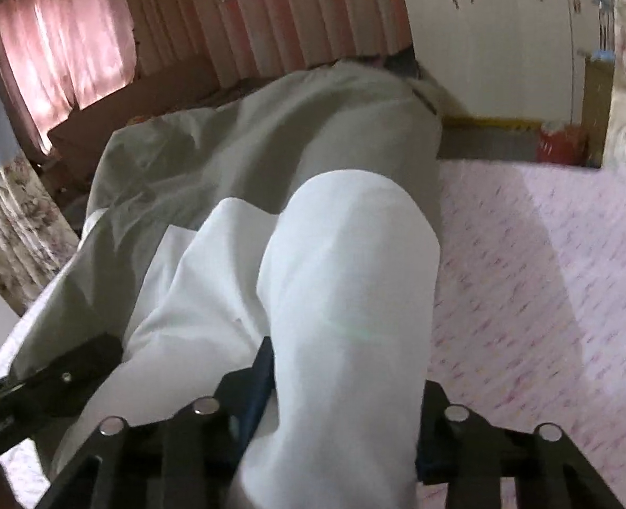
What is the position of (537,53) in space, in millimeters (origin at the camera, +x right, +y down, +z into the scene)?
(1527, -1419, 1544)

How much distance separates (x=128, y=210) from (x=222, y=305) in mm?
101

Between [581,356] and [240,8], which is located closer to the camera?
[581,356]

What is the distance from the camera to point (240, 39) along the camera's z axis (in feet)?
9.16

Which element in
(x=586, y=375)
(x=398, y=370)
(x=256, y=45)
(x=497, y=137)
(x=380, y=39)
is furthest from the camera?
(x=256, y=45)

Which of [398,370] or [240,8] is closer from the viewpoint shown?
[398,370]

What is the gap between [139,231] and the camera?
0.573 feet

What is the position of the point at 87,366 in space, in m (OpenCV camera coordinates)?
(-0.106, 0.051, 0.119)

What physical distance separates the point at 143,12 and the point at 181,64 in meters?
0.75

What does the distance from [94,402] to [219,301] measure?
80 mm

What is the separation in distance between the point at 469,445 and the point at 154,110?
3.15m

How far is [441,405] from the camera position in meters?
0.08

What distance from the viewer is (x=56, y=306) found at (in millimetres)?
133

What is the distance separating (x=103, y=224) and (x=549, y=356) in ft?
0.88

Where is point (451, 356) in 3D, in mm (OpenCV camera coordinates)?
(73, 54, 156)

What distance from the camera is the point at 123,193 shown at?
0.19 meters

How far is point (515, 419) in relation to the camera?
4.62 inches

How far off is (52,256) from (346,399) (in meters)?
1.37

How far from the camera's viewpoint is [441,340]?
0.543ft

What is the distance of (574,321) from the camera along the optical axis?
142mm

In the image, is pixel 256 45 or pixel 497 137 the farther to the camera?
pixel 256 45

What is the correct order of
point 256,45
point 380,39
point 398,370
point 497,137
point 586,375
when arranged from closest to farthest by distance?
point 398,370
point 586,375
point 497,137
point 380,39
point 256,45

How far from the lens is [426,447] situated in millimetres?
67
